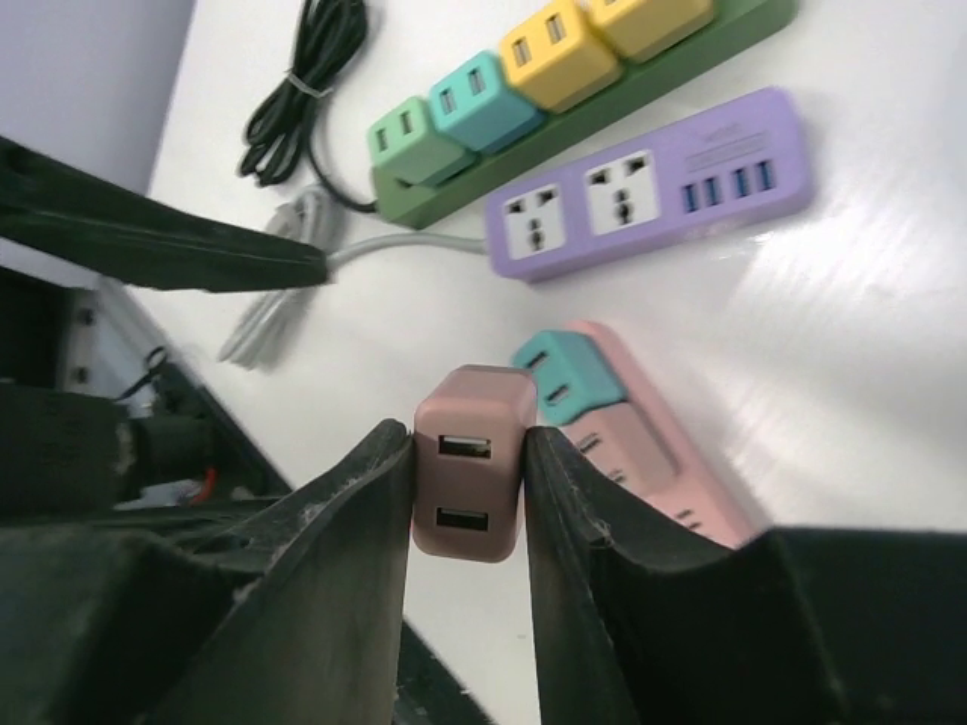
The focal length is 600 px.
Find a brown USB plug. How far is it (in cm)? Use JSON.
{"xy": [472, 426], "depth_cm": 13.3}
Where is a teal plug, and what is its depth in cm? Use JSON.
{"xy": [475, 106], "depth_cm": 27.6}
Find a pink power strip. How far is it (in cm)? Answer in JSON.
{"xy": [636, 441], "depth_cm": 25.1}
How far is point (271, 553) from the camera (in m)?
0.067
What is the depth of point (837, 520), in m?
0.258
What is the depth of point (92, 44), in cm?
57.9
